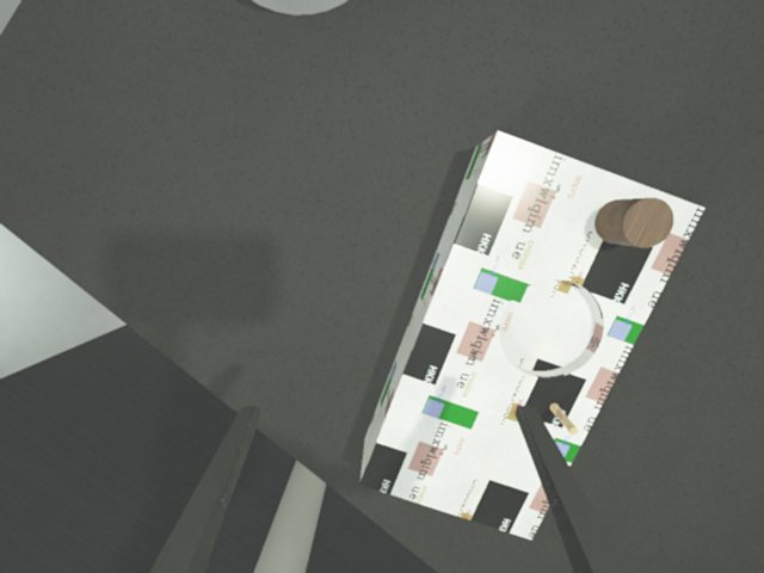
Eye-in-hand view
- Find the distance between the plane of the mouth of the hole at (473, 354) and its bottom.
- 0.3 centimetres
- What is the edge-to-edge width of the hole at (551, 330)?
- 5.3 centimetres
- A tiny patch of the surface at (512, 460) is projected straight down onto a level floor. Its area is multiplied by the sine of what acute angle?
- 90 deg
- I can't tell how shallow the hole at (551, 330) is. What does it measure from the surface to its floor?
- 0.8 centimetres
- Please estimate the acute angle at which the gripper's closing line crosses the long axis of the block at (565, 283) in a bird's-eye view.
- 70 deg
